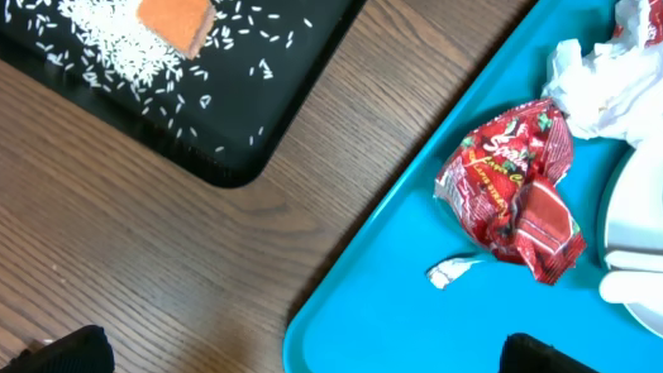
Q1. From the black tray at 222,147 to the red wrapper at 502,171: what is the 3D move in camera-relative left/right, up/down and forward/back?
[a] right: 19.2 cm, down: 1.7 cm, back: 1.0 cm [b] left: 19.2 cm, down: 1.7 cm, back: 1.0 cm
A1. [a] right: 19.2 cm, down: 1.7 cm, back: 1.0 cm

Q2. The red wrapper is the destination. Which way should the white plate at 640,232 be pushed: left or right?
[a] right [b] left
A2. [b] left

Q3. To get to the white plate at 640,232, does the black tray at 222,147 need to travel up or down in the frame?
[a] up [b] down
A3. [b] down

